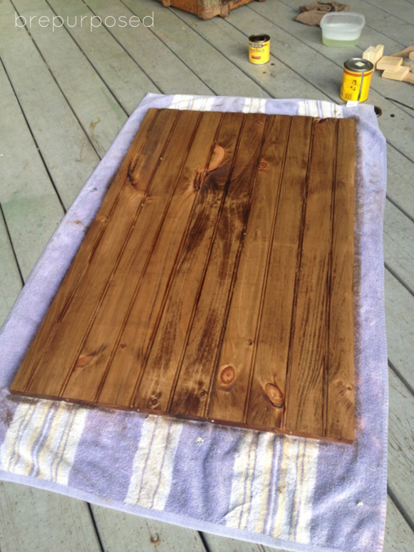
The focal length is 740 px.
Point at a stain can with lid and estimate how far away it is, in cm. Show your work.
Position in the image: (356, 79)
Opposite edges: (351, 101), (361, 57)
Span in the image = √((361 - 351)² + (101 - 57)²) = 45 px
Actual span ≈ 12.2 cm
Depth = focal length × actual span / span in the image = 740 × 12.2 / 45 = 200.6 cm
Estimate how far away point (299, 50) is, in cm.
230.6
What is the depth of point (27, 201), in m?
1.900
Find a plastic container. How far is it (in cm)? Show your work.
Position in the image: (342, 28)
Opposite edges: (322, 32), (364, 23)
Span in the image = √((364 - 322)² + (32 - 23)²) = 43 px
Actual span ≈ 13.5 cm
Depth = focal length × actual span / span in the image = 740 × 13.5 / 43 = 232.3 cm
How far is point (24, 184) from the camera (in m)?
1.951
